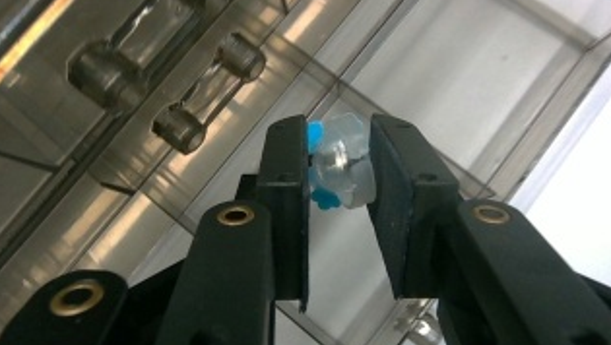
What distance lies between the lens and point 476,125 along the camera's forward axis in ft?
0.517

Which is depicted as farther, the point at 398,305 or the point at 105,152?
the point at 398,305

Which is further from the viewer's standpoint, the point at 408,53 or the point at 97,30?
the point at 408,53

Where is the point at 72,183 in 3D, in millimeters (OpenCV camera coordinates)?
(-55, 2, 99)

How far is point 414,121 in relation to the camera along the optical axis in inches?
6.30

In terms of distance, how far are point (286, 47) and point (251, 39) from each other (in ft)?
0.161

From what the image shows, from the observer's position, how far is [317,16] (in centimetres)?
17.0

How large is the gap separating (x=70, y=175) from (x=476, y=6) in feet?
0.509

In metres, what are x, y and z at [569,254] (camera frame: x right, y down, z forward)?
(0.092, 0.029, 0.146)

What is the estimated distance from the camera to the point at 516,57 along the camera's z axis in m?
0.161

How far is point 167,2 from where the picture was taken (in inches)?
3.14

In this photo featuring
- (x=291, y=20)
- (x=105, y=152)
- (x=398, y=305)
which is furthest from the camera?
(x=291, y=20)

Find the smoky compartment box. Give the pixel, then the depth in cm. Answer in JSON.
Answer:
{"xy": [497, 62], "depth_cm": 16.1}

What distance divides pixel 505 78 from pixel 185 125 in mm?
121

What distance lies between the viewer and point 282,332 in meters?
0.150

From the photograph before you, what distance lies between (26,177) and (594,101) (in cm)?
18.1

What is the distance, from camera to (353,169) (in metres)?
0.098

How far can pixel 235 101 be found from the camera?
0.166m
